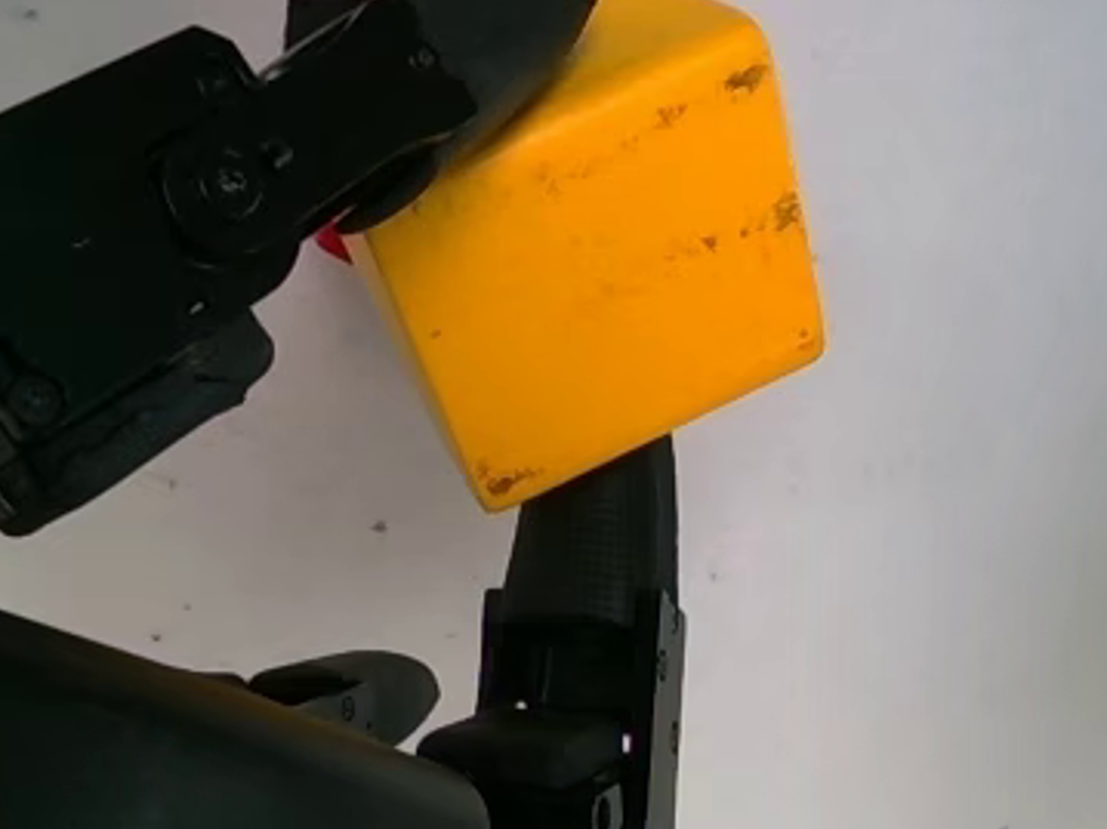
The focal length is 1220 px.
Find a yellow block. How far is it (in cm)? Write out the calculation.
Position in the image: (596, 281)
Opposite edges: (389, 319), (782, 125)
Size in the image = √((782 - 389)² + (319 - 125)²) = 438 px
Physical size ≈ 5.1 cm
Distance = focal length × physical size / size in the image = 1220 × 5.1 / 438 = 14.2 cm
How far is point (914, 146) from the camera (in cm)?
24.7
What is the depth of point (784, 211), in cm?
14.5
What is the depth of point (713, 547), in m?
0.288
